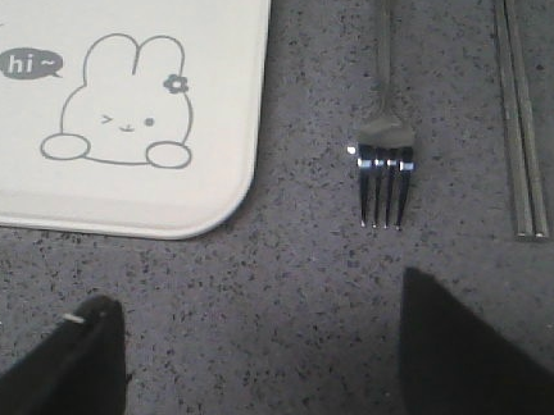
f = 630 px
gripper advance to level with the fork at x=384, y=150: 0.17 meters
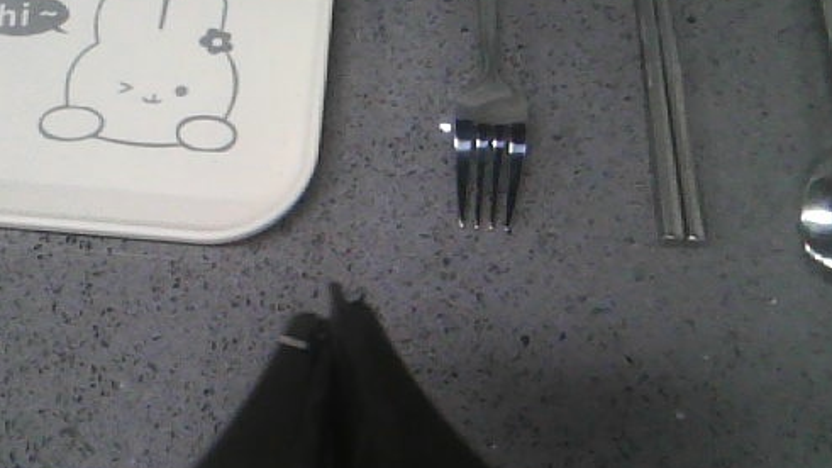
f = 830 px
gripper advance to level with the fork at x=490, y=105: 0.18 meters
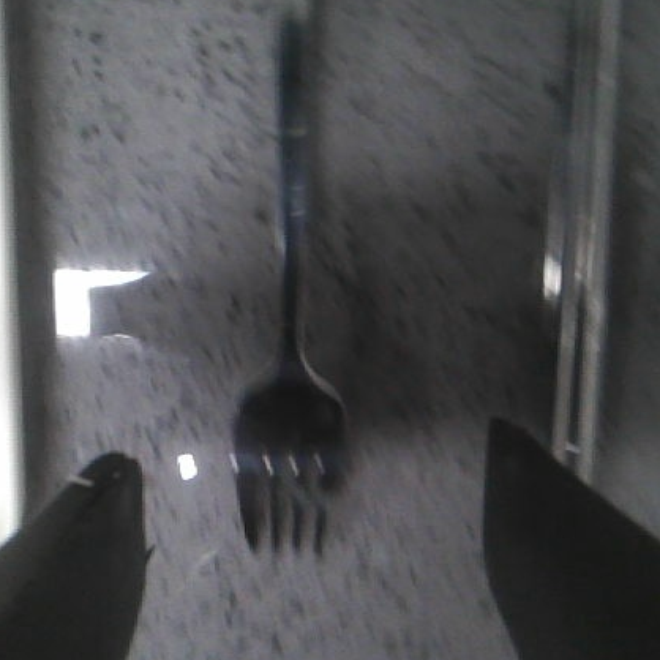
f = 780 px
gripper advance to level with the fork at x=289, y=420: 0.06 meters
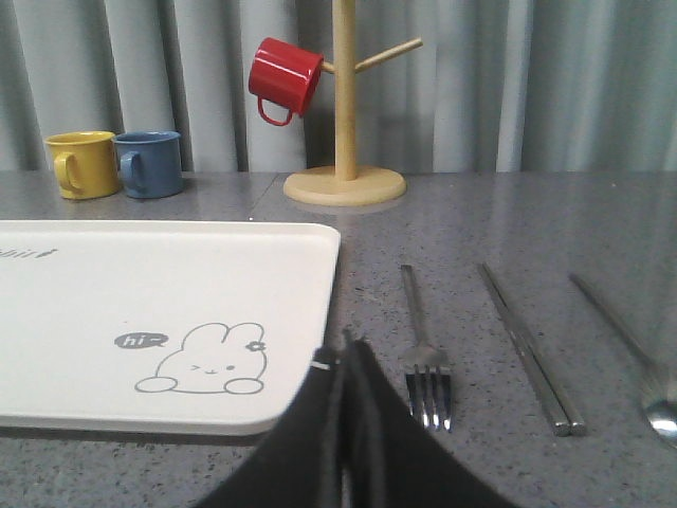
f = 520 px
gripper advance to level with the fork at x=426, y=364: 0.14 meters
